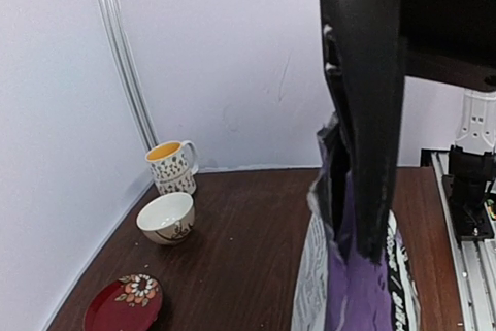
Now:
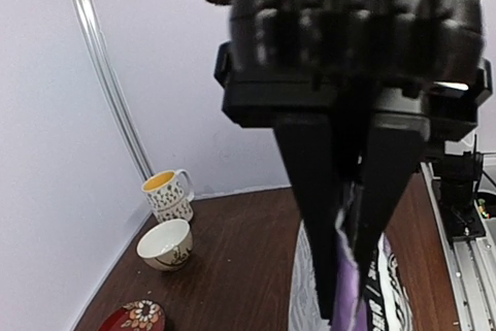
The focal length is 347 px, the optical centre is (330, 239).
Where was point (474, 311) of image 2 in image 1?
[479, 314]
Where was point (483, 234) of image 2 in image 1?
[491, 236]
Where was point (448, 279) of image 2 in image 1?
[454, 280]
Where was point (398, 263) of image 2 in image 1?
[408, 257]
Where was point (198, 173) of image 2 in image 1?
[204, 146]
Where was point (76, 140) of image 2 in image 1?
[81, 103]
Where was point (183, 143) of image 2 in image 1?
[190, 114]
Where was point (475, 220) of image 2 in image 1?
[485, 221]
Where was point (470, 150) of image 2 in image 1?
[491, 150]
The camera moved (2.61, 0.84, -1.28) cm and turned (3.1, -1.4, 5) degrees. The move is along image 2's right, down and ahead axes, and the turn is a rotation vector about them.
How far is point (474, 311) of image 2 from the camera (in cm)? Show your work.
Match in image 1: (479, 314)
Lens distortion: too large to triangulate
Estimated depth ~ 44.7 cm
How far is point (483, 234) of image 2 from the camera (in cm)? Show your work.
Match in image 1: (491, 236)
Lens distortion: too large to triangulate
Estimated depth ~ 55.6 cm
